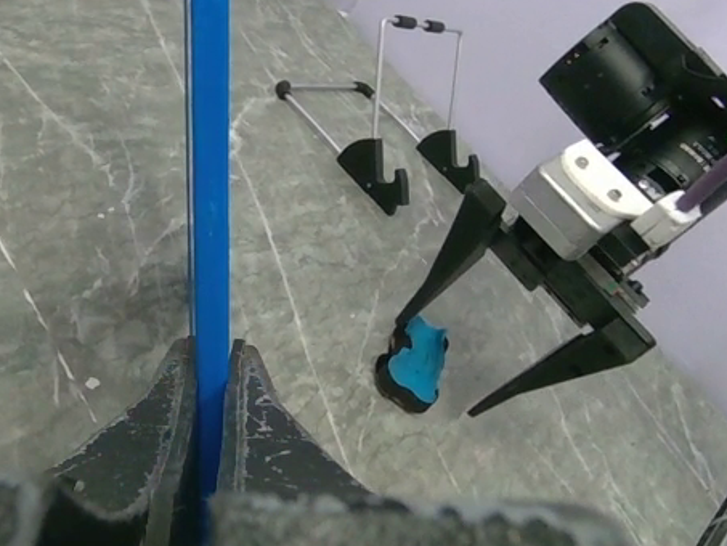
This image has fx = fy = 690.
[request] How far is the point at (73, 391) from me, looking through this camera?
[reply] It's about 308 mm away.
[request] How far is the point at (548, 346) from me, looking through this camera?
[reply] It's about 613 mm away.
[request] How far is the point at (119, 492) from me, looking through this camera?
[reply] It's about 69 mm away.
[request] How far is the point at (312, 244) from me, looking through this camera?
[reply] It's about 508 mm away.
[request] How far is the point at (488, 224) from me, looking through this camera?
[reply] It's about 390 mm away.
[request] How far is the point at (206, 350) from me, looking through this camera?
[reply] It's about 110 mm away.
